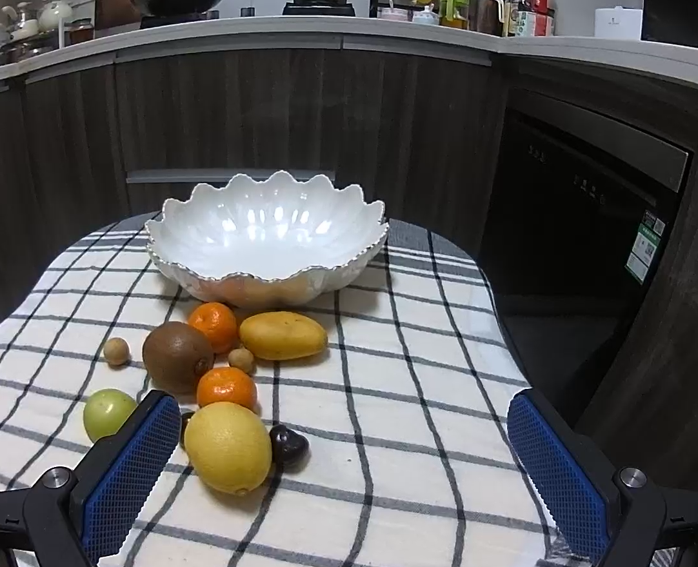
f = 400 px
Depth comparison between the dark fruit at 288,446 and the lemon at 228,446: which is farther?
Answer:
dark fruit
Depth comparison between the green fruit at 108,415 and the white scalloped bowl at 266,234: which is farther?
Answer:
white scalloped bowl
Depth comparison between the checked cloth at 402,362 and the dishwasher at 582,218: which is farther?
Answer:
dishwasher
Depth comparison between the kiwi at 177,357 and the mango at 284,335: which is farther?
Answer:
mango
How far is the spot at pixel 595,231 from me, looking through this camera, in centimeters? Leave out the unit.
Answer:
50.8
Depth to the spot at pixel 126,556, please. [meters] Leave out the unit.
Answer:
0.174
